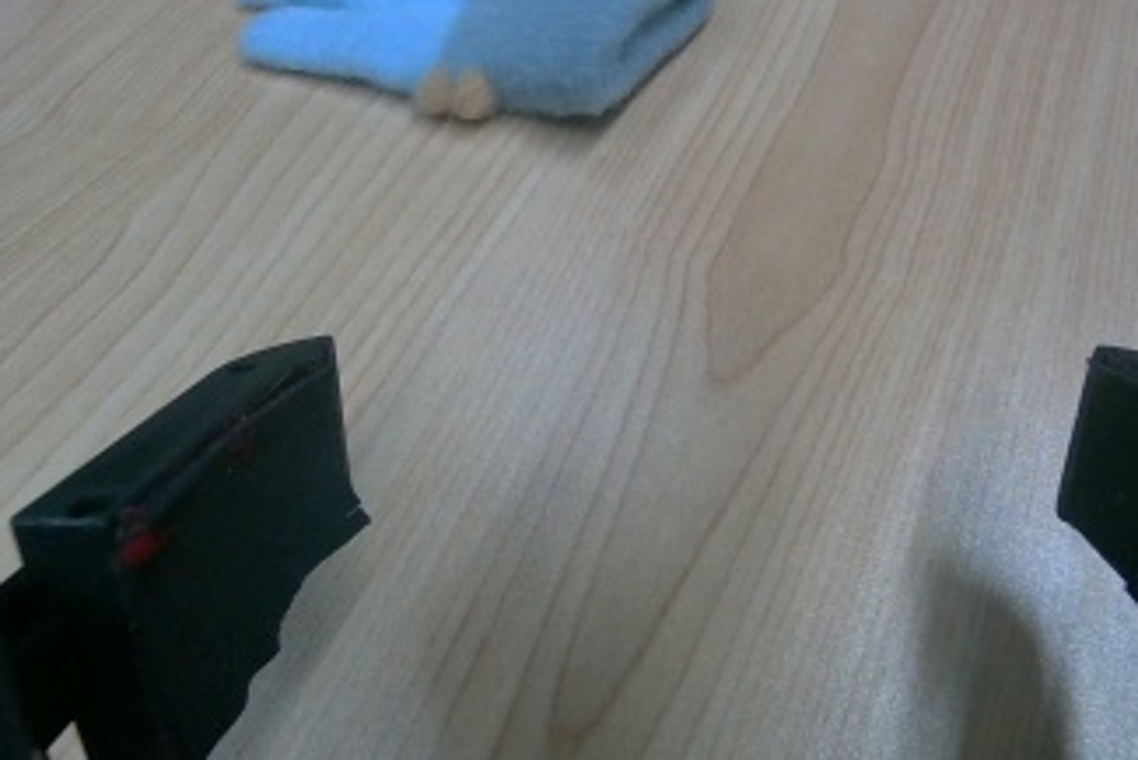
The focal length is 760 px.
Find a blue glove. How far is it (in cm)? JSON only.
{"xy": [488, 19], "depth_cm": 16.8}
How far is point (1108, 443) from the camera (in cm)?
8.2
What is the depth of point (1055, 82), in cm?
16.3
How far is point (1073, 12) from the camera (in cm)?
17.5
